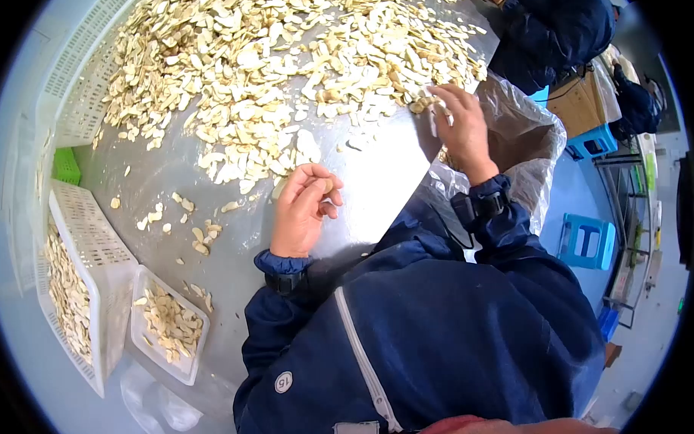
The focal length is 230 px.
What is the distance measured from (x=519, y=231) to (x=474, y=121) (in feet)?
0.627

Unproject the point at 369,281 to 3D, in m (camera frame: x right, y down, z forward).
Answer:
(0.027, 0.075, 0.268)

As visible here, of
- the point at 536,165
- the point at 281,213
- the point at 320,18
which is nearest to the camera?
the point at 281,213

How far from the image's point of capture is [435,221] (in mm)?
458

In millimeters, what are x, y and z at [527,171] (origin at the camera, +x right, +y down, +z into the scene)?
(499, -119, 490)

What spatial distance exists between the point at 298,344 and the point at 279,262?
0.386 feet

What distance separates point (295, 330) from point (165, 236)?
1.048 ft

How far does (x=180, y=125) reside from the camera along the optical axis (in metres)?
0.343

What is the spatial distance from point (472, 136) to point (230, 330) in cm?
55.5

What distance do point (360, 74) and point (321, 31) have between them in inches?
5.38

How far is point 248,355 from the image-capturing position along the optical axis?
307 millimetres

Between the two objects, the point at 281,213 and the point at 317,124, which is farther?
the point at 317,124

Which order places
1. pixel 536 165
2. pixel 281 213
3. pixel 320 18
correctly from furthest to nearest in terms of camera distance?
1. pixel 536 165
2. pixel 320 18
3. pixel 281 213

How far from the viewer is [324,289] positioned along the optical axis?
0.339 meters

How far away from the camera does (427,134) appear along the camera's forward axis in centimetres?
39.1

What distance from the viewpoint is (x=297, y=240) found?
12.32 inches

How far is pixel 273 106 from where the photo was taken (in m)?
0.348

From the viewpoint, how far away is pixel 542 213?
1.459 ft

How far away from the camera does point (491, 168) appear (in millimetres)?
318

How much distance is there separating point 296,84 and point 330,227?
0.259 metres

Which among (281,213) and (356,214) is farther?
(356,214)

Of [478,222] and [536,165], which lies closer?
[478,222]

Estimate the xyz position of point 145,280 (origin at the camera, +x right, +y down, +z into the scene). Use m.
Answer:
(-0.433, 0.142, 0.350)
